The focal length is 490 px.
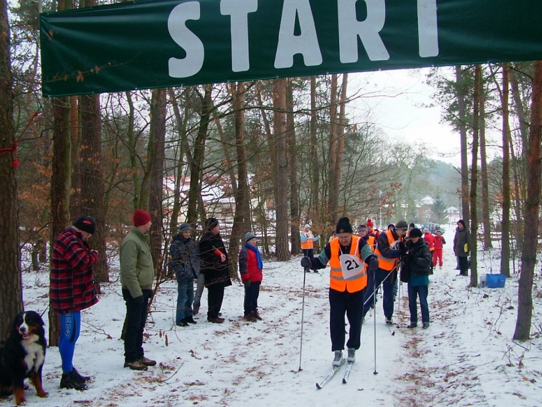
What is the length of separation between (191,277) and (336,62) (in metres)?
5.51

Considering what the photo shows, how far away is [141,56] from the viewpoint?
498 centimetres

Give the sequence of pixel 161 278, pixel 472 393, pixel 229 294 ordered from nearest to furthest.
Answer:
pixel 472 393
pixel 161 278
pixel 229 294

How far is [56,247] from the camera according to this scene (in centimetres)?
548

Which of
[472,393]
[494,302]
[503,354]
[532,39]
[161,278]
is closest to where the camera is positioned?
[532,39]

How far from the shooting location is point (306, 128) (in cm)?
2461

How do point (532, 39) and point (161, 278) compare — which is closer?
point (532, 39)

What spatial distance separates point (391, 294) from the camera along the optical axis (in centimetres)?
961

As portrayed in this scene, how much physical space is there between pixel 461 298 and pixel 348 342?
6520mm

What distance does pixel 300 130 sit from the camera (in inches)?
922

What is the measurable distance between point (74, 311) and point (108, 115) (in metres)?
5.12

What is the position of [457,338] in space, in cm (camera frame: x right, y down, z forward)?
(305, 220, 800)

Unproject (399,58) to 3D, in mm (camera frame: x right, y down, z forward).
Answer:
(1189, -1339, 4535)

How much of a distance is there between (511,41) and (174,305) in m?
8.98

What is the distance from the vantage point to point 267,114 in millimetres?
24078

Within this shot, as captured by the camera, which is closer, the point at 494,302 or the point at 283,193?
the point at 494,302

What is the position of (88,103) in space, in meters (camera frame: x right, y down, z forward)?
(-4.39, -2.39, 11.77)

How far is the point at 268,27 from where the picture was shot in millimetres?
4727

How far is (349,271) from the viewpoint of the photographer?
6414 millimetres

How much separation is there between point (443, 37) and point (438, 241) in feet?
62.0

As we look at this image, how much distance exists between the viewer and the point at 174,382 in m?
6.08

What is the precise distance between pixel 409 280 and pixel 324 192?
18909 mm

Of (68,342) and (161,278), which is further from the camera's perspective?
(161,278)
